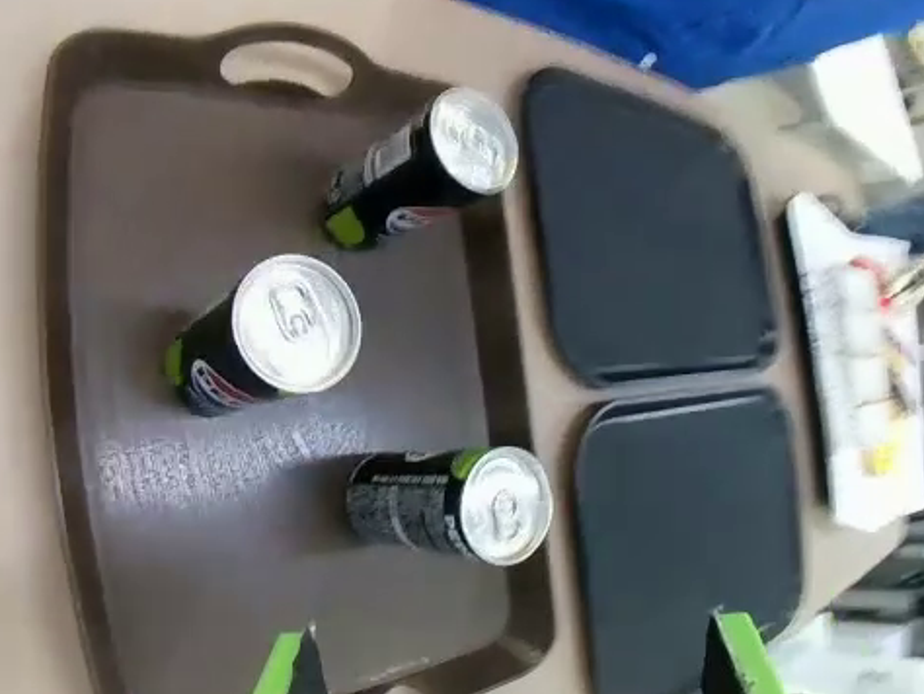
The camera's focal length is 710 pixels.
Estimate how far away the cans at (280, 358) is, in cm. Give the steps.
True size ≈ 4.7 cm
Opposite edges: (225, 297), (311, 393)
Size in the image = √((311 - 225)² + (393 - 297)²) = 129 px
Depth = focal length · true size / size in the image = 710 · 4.7 / 129 = 25.9 cm
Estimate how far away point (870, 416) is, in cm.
78.7
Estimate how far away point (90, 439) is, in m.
0.305
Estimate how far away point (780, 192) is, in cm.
77.6
